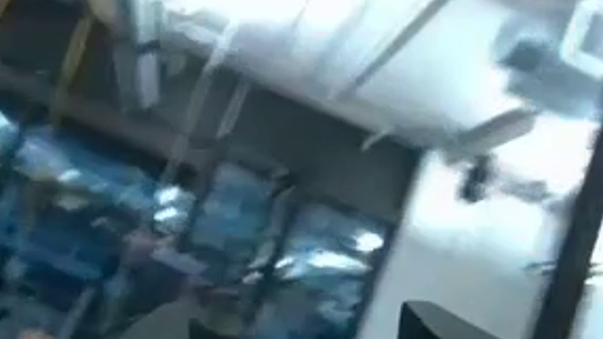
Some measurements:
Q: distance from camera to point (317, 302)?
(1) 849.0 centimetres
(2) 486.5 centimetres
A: (2) 486.5 centimetres
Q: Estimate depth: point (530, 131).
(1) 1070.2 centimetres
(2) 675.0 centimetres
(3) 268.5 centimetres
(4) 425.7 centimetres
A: (4) 425.7 centimetres
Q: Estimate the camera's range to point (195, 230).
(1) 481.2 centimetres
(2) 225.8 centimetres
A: (1) 481.2 centimetres
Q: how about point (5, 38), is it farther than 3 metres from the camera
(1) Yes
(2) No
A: (1) Yes
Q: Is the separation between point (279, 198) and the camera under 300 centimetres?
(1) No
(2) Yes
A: (1) No
